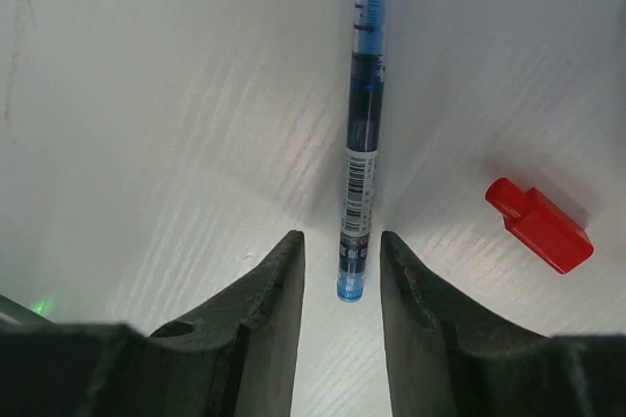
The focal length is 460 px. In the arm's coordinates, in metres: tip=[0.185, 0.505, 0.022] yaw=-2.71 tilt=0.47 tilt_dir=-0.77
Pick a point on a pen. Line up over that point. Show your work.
Pen: at (361, 115)
Spot straight below the gripper: (341, 235)
Error right in the image ~ 0.005 m
Error up in the image ~ 0.042 m
Image right, in the arm's axes = (cos(yaw), sin(yaw)) = (cos(-2.71), sin(-2.71)) = (-0.908, -0.418)
Image up, in the arm's axes = (-sin(yaw), cos(yaw)) = (0.418, -0.908)
Move = error right * image right + error up * image up = 0.005 * (-0.908, -0.418) + 0.042 * (0.418, -0.908) = (0.013, -0.040) m
Target = tip + move = (0.185, 0.505) + (0.013, -0.040) = (0.198, 0.465) m
Distance to move = sqrt(0.013**2 + (-0.040)**2) = 0.042 m
Lined up before moving (within 0.02 m)? 0.042 >= 0.02, so no
